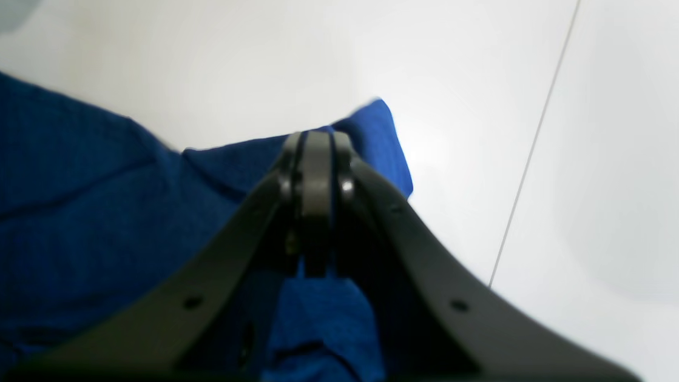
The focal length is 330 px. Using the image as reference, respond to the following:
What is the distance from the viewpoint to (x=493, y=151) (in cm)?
25.9

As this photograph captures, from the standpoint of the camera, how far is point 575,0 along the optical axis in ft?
0.86

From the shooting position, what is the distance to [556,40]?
261mm

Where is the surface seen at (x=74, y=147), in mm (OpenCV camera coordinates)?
(-234, -39, 281)

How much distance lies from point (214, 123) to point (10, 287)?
0.763 ft

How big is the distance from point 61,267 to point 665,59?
1.687 ft

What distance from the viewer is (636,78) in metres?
0.26

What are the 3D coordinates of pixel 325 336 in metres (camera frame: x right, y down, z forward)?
(-0.011, 0.112, 0.259)

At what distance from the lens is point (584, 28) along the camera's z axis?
0.26m

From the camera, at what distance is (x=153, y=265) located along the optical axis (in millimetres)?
271

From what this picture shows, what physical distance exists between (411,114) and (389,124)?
19 mm

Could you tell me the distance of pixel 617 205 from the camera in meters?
0.25

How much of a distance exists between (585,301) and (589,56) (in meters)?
0.18

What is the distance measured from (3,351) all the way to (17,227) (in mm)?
107

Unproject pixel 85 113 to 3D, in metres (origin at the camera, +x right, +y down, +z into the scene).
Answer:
(-0.225, -0.069, 0.281)

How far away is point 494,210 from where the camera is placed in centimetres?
25.8

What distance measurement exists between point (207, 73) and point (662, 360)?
0.41 meters

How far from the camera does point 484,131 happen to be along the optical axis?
0.26 metres
